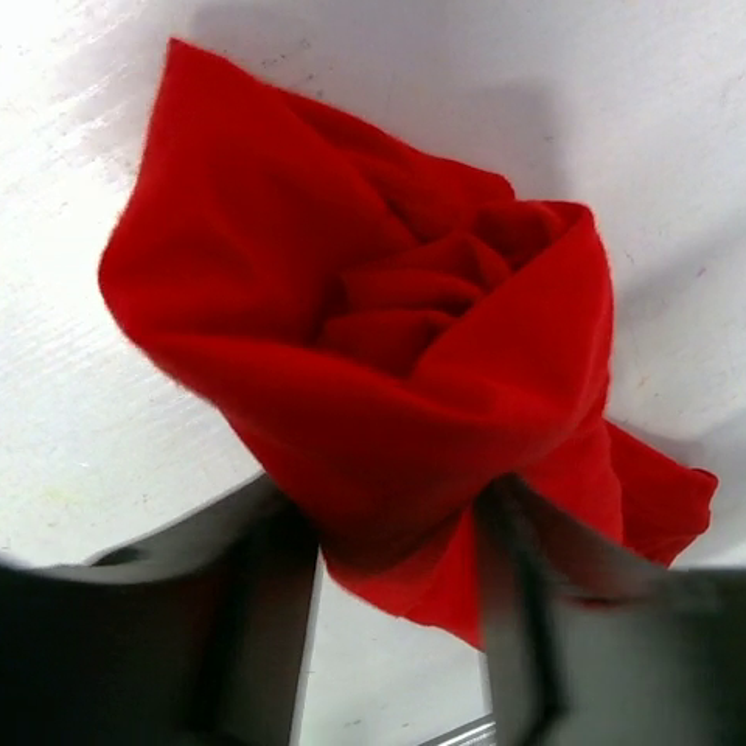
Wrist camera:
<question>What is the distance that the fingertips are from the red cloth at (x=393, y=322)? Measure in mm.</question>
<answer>55 millimeters</answer>
